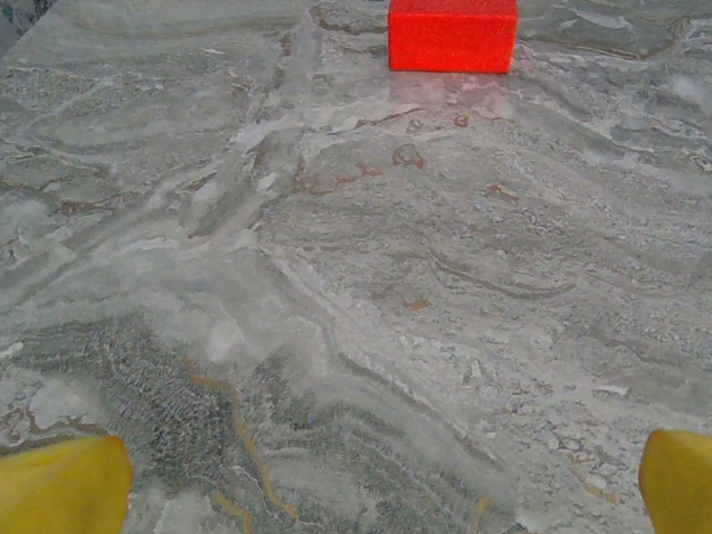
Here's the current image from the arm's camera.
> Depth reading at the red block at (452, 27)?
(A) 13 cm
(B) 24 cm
B
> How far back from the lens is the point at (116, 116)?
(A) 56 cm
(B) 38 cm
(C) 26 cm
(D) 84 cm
C
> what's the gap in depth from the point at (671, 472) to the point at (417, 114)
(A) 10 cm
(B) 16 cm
B
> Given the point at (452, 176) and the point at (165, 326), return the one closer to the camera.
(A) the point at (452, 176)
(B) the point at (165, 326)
B
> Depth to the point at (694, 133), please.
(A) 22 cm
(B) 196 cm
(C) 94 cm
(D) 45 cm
A
